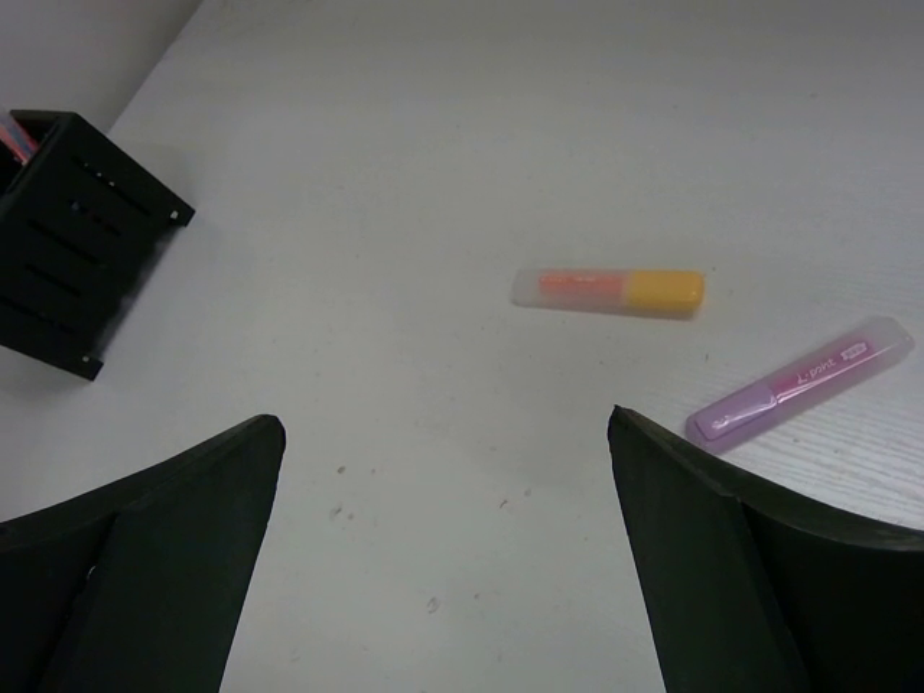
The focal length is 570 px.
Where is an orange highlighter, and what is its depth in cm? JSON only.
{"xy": [611, 289], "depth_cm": 34.9}
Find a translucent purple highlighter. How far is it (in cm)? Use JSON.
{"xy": [800, 383], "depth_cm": 29.2}
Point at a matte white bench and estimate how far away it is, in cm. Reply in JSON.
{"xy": [433, 129], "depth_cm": 48.6}
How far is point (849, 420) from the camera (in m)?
0.288
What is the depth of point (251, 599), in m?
0.365
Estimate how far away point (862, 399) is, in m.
0.290
